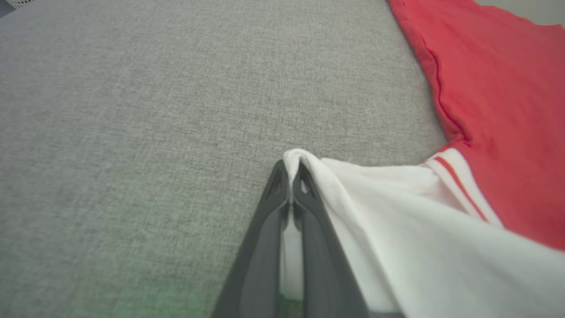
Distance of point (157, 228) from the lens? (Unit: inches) 3.3 in from the camera.
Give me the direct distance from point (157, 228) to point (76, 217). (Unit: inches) They're about 1.3 in apart.
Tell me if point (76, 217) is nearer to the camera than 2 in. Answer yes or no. no
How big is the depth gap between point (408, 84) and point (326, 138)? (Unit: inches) It's 1.0 in deeper.
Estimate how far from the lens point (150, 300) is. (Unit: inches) The depth is 2.8 in.
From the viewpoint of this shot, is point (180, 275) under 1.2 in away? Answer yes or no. no
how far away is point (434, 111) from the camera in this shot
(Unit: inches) It's roughly 4.9 in from the lens.
